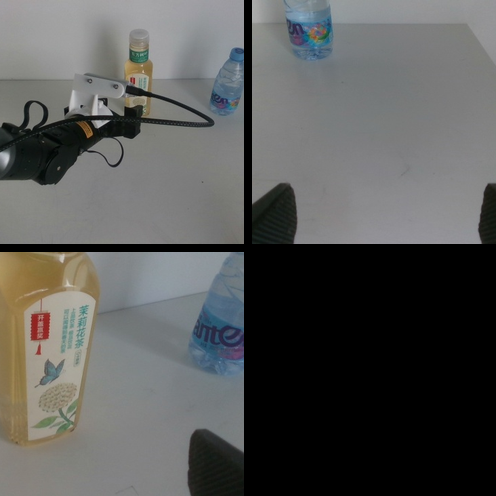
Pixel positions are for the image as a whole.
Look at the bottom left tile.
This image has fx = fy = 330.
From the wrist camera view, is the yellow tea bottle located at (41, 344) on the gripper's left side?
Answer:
yes
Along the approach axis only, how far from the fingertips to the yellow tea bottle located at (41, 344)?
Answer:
~8.1 cm
